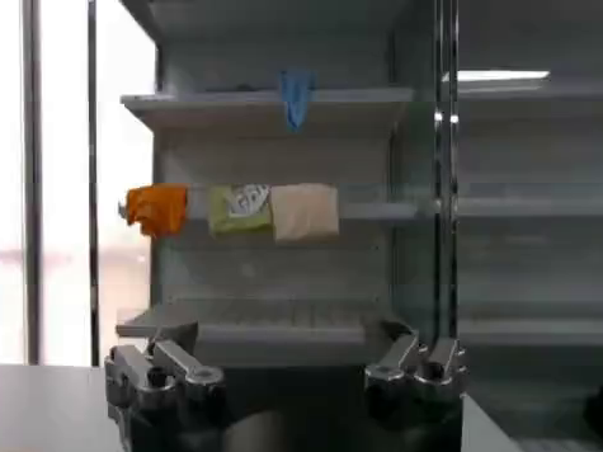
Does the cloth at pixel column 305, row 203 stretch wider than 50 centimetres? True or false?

false

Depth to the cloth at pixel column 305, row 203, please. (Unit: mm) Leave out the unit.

1227

